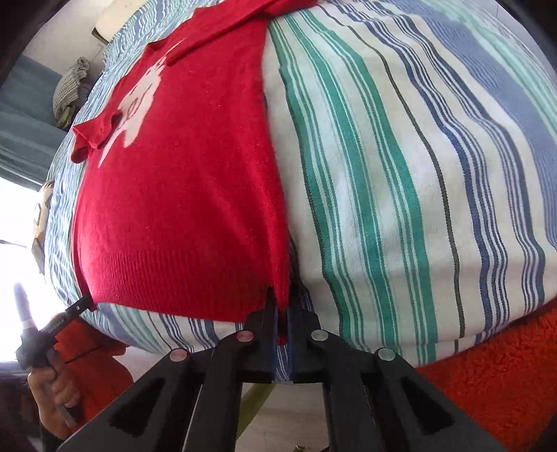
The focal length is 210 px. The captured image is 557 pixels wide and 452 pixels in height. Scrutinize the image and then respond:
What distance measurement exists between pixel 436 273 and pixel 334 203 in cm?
5.1

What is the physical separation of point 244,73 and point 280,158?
3.35 inches

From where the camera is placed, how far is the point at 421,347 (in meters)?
0.073

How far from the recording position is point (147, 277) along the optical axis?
0.381 feet

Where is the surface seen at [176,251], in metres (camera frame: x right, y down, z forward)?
(-0.060, 0.007, 0.112)

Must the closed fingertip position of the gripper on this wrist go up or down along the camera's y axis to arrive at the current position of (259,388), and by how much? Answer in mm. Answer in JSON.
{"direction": "down", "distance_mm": 296}

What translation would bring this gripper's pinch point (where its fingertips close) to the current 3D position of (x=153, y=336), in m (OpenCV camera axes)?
(-0.105, 0.043, 0.009)

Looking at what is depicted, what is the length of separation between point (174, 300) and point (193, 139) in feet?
0.333

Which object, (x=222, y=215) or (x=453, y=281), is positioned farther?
(x=222, y=215)

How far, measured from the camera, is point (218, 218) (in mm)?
108

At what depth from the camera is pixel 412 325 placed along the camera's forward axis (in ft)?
0.240

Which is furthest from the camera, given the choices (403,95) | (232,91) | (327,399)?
(232,91)

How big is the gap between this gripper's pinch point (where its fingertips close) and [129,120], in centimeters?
25.1

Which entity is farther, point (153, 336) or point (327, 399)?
point (153, 336)

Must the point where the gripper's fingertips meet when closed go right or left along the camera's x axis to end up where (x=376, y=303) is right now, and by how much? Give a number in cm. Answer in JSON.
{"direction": "right", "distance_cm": 3.8}

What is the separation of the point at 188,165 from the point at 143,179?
1.80 inches

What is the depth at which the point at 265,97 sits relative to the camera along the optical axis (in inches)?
4.23

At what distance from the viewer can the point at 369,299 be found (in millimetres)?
80

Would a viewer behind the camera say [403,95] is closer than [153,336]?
Yes

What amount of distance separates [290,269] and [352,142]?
63 mm

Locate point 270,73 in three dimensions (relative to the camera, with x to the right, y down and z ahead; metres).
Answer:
(-0.007, -0.110, 0.110)

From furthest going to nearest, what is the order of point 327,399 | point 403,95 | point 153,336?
point 153,336, point 403,95, point 327,399

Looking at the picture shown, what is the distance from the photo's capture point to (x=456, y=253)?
0.207 ft

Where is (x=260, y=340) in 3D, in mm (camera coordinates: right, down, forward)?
(-8, 38, 73)

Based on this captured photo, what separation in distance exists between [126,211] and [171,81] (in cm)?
14.2

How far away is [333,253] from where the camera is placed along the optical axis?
0.278 feet

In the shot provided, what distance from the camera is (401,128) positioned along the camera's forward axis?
78 mm
